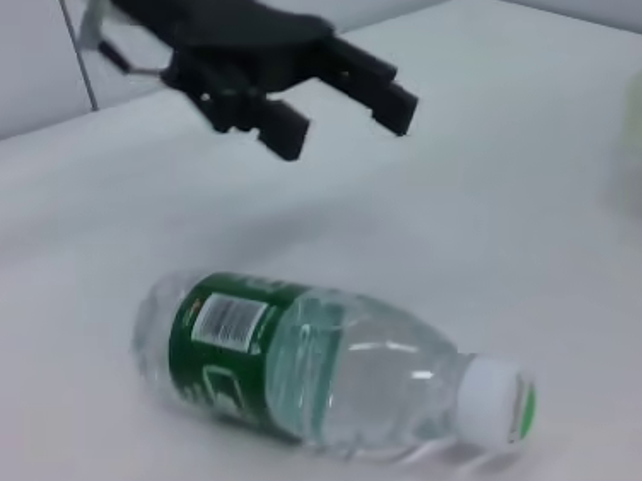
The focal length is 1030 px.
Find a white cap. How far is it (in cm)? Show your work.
Position in the image: (494, 405)
Edges: (480, 448), (509, 362)
Apparent size = √((509 − 480)² + (448 − 362)²) = 91 px
True size ≈ 3.3 cm
Depth = focal length × true size / apparent size = 1030 × 3.3 / 91 = 37.4 cm
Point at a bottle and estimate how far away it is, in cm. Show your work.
Position in the image: (335, 370)
Edges: (314, 446), (353, 296)
Apparent size = √((353 − 314)² + (446 − 296)²) = 155 px
True size ≈ 6.0 cm
Depth = focal length × true size / apparent size = 1030 × 6.0 / 155 = 39.9 cm
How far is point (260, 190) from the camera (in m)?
0.701
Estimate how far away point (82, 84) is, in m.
0.935
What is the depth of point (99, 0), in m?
0.516
